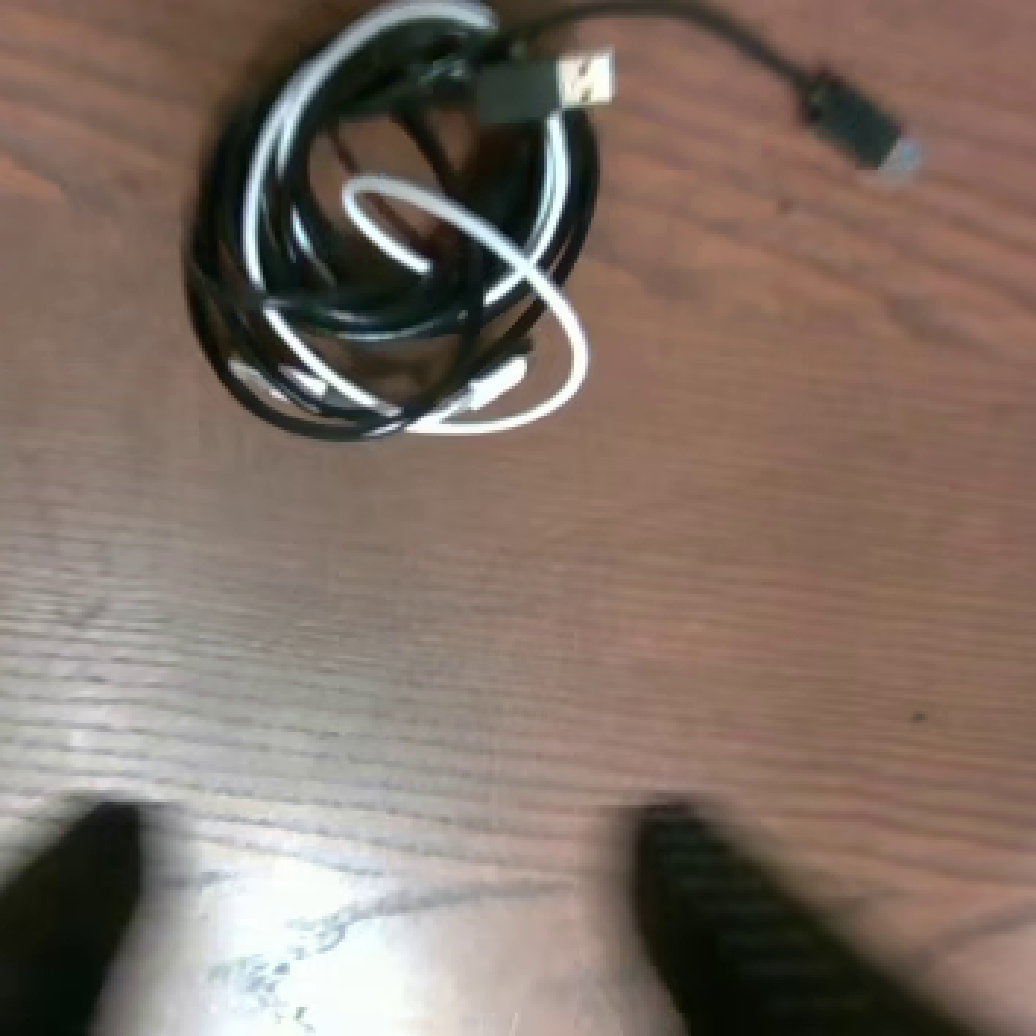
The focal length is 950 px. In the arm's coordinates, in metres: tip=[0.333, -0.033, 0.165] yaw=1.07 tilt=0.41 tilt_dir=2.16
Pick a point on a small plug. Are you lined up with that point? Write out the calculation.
Small plug: at (856, 121)
Going straight down, the gripper lands at: (268, 572)
Gap right in the image ~ 0.168 m
Gap up in the image ~ 0.130 m
Image right, in the arm's axes = (cos(yaw), sin(yaw)) = (cos(1.07), sin(1.07)) = (0.480, 0.877)
Image up, in the arm's axes = (-sin(yaw), cos(yaw)) = (-0.877, 0.480)
Move = gap right * image right + gap up * image up = 0.168 * (0.480, 0.877) + 0.130 * (-0.877, 0.480) = (-0.033, 0.210) m
New position = tip + move = (0.333, -0.033) + (-0.033, 0.210) = (0.300, 0.177) m
Distance to move = sqrt((-0.033)**2 + 0.210**2) = 0.213 m
Lined up (within 0.02 m)? 0.213 >= 0.02, so no
